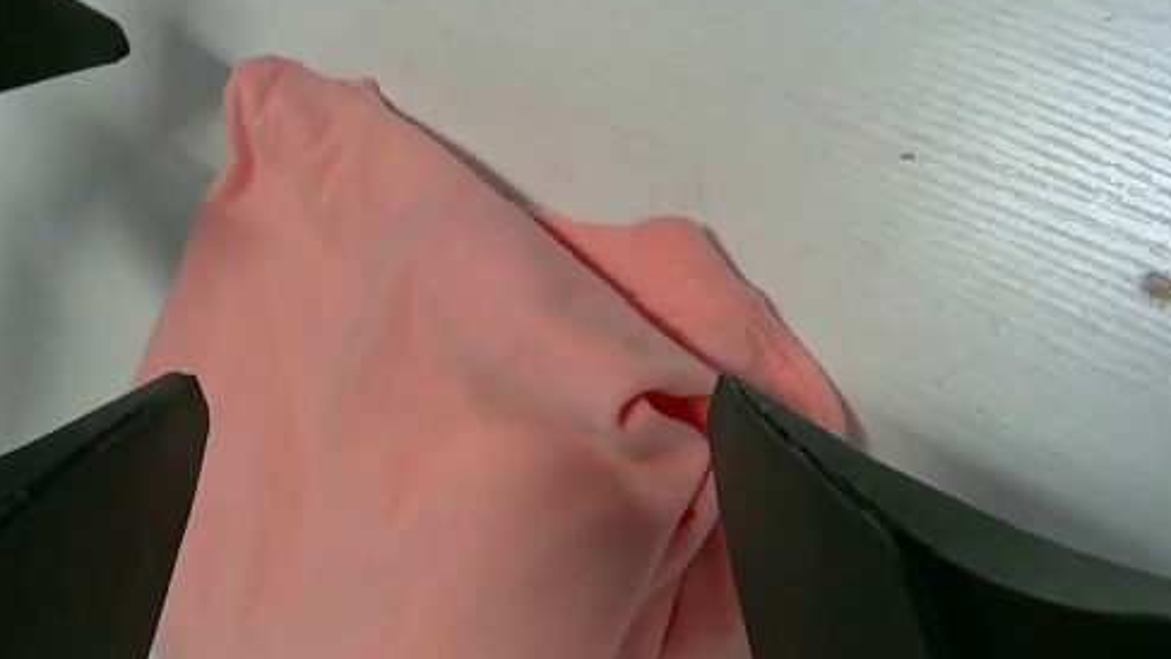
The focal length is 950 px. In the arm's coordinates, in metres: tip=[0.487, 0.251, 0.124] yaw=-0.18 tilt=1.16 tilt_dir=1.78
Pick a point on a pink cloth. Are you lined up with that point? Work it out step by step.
Pink cloth: pixel (450, 638)
Going straight down, the gripper lands at: (695, 404)
Gap right in the image ≈ -0.069 m
Gap up in the image ≈ -0.060 m
Image right, in the arm's axes = (cos(yaw), sin(yaw)) = (cos(-0.18), sin(-0.18)) = (0.984, -0.179)
Image up, in the arm's axes = (-sin(yaw), cos(yaw)) = (0.179, 0.984)
Move = gap right * image right + gap up * image up = -0.069 * (0.984, -0.179) + (-0.060) * (0.179, 0.984) = (-0.079, -0.047) m
New position = tip + move = (0.487, 0.251) + (-0.079, -0.047) = (0.408, 0.204) m
Distance to move = sqrt((-0.079)^2 + (-0.047)^2) = 0.092 m
Lined up (within 0.02 m)? 0.092 >= 0.02, so no
